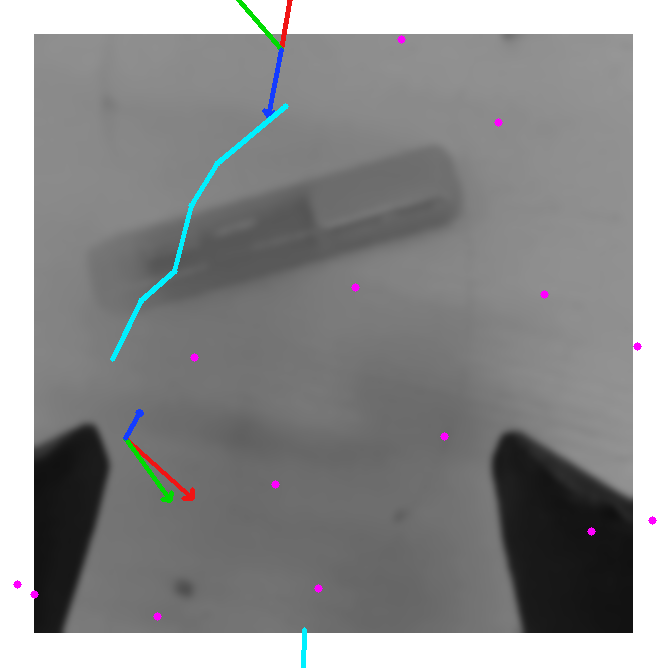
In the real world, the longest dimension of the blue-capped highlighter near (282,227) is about 12.3 centimeters.
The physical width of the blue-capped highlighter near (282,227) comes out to 2.5 centimeters.
